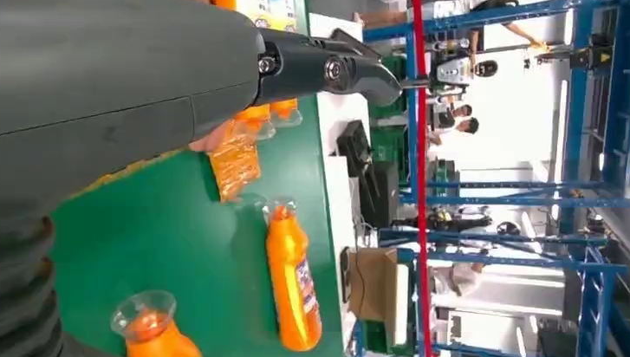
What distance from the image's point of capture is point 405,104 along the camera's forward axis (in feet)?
8.287

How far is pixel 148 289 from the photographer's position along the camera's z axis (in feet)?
1.363

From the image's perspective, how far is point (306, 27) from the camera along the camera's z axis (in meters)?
0.815

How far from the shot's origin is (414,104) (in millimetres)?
2389

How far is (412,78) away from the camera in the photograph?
85.52 inches

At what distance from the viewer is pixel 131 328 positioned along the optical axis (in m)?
0.356
